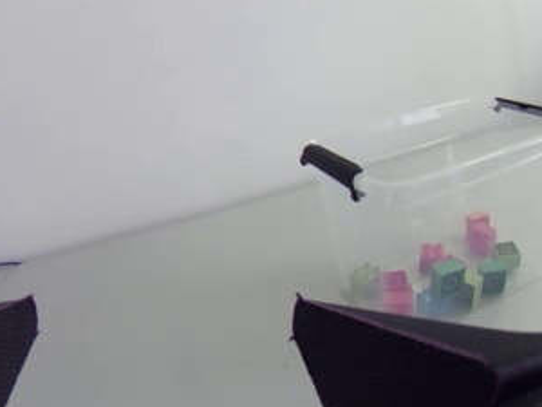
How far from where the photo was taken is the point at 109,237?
29.27 inches

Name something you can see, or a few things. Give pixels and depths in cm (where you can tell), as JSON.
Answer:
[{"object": "container", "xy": [398, 179]}, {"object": "bricks", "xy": [432, 270], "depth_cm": 33.9}]

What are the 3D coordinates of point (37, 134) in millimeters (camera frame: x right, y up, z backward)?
(-415, 127, -643)

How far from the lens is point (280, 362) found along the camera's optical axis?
0.384 metres

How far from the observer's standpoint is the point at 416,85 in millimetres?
843

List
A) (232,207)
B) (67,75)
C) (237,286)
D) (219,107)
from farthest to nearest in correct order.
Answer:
(232,207), (219,107), (67,75), (237,286)

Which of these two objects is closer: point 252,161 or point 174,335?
point 174,335

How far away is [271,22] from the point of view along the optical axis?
2.335 feet

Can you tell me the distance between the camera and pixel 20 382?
378 mm

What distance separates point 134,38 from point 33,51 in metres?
0.185

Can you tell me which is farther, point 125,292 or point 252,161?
point 252,161

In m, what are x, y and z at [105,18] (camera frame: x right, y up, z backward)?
(-0.272, 0.326, -0.620)

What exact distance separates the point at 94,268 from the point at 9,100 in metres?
0.345

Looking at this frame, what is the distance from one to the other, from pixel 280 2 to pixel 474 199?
1.818 feet

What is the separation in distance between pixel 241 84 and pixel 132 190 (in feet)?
0.931

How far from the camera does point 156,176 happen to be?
73.4cm

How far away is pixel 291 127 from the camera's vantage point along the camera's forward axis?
0.785m

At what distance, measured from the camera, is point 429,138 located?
480 mm
